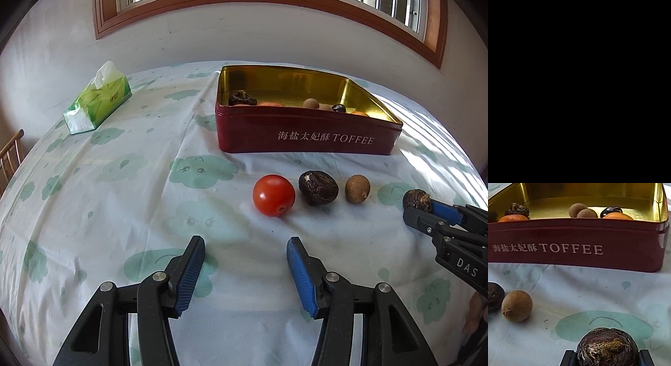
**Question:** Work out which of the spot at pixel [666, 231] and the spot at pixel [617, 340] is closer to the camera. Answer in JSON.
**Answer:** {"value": "spot at pixel [617, 340]"}

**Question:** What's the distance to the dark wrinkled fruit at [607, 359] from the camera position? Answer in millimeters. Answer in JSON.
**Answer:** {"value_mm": 99}

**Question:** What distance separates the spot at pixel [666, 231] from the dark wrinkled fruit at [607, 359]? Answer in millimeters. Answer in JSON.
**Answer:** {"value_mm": 112}

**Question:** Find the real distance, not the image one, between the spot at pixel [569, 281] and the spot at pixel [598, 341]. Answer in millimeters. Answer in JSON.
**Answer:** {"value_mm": 82}

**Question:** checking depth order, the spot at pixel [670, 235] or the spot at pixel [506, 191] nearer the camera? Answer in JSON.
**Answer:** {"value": "spot at pixel [670, 235]"}

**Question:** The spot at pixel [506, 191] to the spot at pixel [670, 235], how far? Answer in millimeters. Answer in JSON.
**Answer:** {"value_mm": 255}

